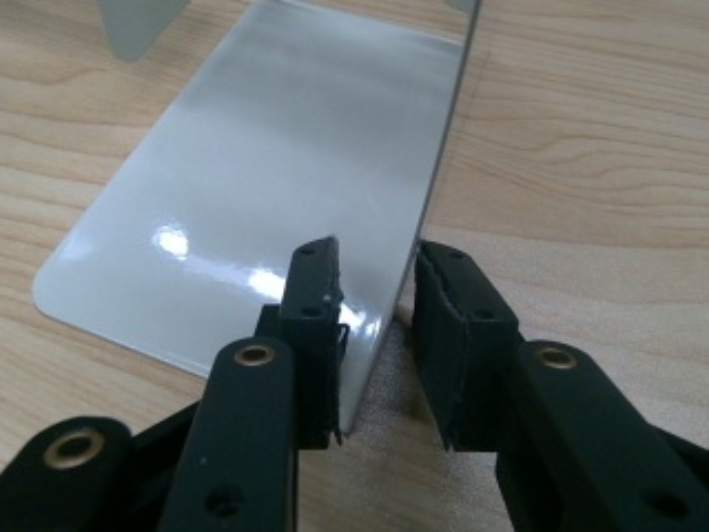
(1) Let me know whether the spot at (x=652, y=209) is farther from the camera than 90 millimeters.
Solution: yep
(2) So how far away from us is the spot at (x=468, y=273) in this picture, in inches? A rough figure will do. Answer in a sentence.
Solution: Seen from the camera, the spot at (x=468, y=273) lies at a depth of 3 inches.
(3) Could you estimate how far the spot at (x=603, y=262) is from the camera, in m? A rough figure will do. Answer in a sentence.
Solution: Seen from the camera, the spot at (x=603, y=262) lies at a depth of 0.12 meters.
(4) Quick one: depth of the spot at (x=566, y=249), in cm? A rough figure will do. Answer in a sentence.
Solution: From where the picture was taken, the spot at (x=566, y=249) is about 13 centimeters away.
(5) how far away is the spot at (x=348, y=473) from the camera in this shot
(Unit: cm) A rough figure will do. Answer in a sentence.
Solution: The camera sees the spot at (x=348, y=473) at a depth of 10 centimeters.
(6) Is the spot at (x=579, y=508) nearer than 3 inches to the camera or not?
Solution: yep
